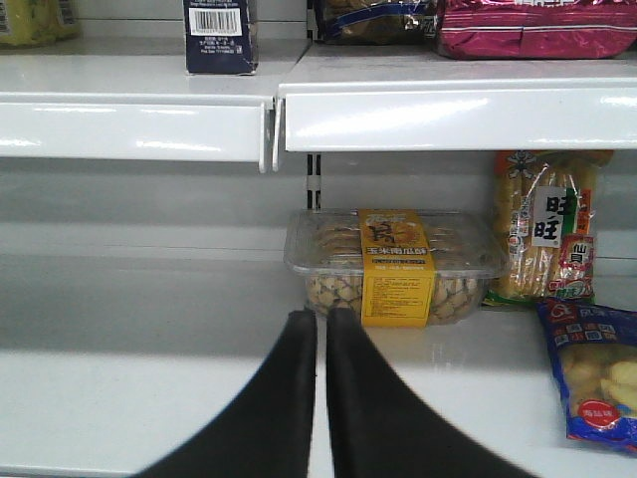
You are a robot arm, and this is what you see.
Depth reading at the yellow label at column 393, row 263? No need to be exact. approx. 21 in
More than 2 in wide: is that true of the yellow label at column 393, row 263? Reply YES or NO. YES
